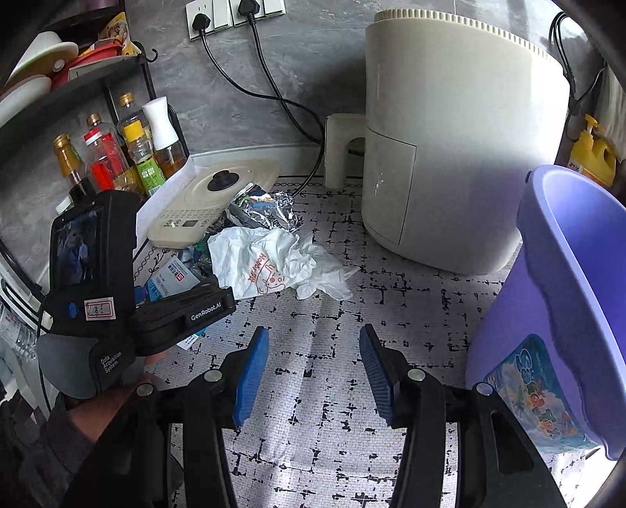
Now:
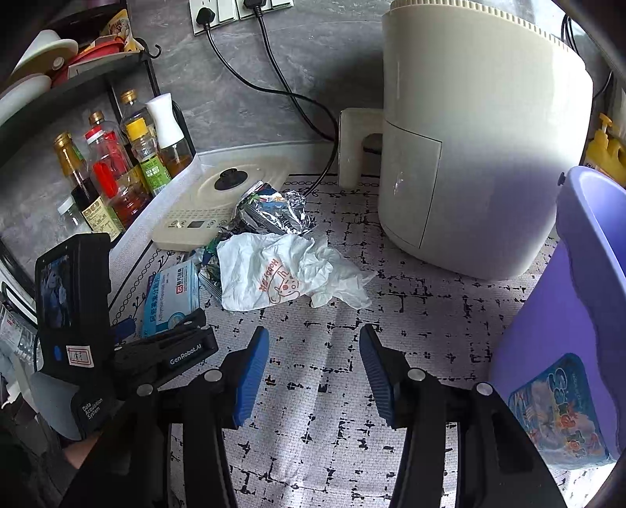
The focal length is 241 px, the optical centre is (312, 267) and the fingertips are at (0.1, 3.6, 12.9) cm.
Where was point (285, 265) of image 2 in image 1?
[272, 259]
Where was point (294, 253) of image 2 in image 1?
[280, 248]
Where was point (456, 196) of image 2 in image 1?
[433, 196]
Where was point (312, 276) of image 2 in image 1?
[297, 272]
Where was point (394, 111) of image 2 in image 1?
[375, 117]
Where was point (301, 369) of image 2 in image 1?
[288, 356]
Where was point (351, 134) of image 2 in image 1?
[336, 139]
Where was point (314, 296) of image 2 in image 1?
[299, 288]
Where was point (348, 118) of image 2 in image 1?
[333, 124]
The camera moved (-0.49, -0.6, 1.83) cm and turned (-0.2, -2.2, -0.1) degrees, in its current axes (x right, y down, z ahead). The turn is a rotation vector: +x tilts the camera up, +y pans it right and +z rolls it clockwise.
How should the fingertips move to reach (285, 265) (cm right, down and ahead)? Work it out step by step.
Match in image 1: (272, 259)
Lens distortion: small
With the camera's turn undone = (272, 259) rotated by (0.2, 2.2, 0.1) degrees = (281, 258)
Shift in y = 258 − 265 = -7 px, too small to triangulate
Depth by eye ≈ 20.1 cm
Right of the camera = (x − centre x) × depth ÷ focal length = (285 − 312) × 20.1 ÷ 241 = -2.3 cm
Down from the camera = (y − centre y) × depth ÷ focal length = (265 − 267) × 20.1 ÷ 241 = -0.2 cm
Offset = (right, down, depth) − fingertips = (-2.3, -0.2, 20.1) − (0.1, 3.6, 12.9) = (-2.4, -3.8, 7.2) cm
Between the fingers? no
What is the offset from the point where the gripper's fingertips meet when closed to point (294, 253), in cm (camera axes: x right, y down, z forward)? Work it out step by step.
Match in image 1: (280, 248)
Lens distortion: small
With the camera's turn undone = (280, 248) rotated by (0.2, 2.2, 0.1) degrees = (289, 247)
Shift in y = 247 − 253 = -6 px, too small to triangulate
Depth by eye ≈ 20.0 cm
Right of the camera = (x − centre x) × depth ÷ focal length = (294 − 312) × 20.0 ÷ 241 = -1.5 cm
Down from the camera = (y − centre y) × depth ÷ focal length = (253 − 267) × 20.0 ÷ 241 = -1.2 cm
Offset = (right, down, depth) − fingertips = (-1.5, -1.2, 20.0) − (0.1, 3.6, 12.9) = (-1.6, -4.8, 7.1) cm
Between the fingers? no
